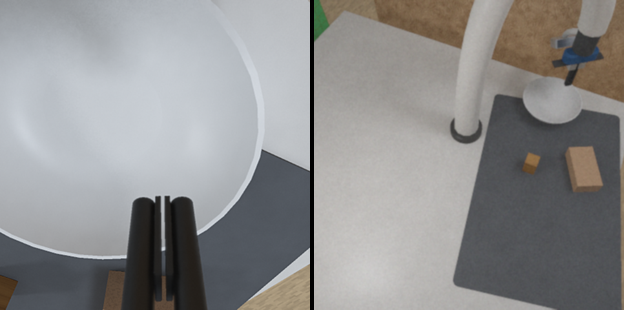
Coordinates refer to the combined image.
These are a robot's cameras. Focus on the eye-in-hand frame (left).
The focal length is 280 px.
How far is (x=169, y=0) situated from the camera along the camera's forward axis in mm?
114

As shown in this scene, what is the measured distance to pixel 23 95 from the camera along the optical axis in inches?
6.47

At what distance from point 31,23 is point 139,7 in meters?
0.052

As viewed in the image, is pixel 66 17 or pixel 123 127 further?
pixel 123 127

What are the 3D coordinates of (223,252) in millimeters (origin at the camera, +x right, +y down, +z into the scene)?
(61, 86, 248)

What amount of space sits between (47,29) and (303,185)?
0.632ft

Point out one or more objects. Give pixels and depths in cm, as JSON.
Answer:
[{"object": "bowl", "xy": [102, 117], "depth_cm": 17.2}]

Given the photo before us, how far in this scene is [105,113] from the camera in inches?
6.73

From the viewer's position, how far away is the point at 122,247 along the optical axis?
187 mm

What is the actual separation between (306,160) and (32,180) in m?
0.185

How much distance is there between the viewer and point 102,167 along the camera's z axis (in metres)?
0.193

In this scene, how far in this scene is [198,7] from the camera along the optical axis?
0.107m

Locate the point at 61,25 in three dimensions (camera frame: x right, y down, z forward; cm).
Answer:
(-4.5, -6.3, 14.0)

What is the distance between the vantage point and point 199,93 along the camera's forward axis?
0.154 meters

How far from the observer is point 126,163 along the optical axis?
0.191m

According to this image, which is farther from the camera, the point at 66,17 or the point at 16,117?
the point at 16,117

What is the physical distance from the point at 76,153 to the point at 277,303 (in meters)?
2.125
